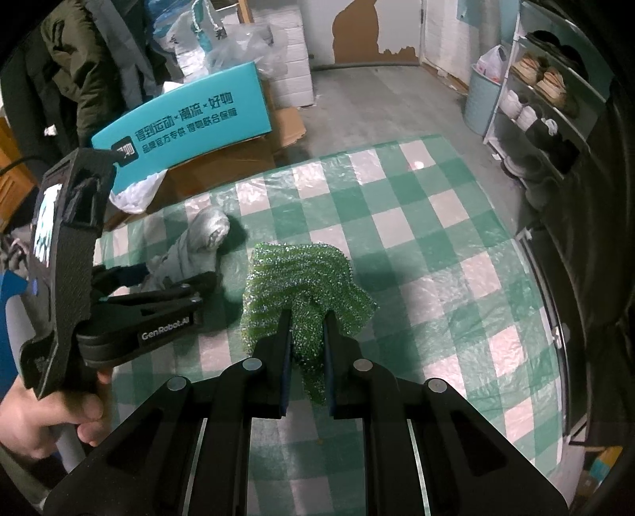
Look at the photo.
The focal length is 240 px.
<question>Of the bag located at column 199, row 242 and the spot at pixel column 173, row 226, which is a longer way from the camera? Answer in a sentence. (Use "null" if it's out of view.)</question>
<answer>Of the two, the bag located at column 199, row 242 and the spot at pixel column 173, row 226, the farther is the spot at pixel column 173, row 226.</answer>
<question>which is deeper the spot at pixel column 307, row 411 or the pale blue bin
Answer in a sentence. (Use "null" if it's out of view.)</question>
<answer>In terms of distance to the camera, between the spot at pixel column 307, row 411 and the pale blue bin the larger belongs to the pale blue bin.</answer>
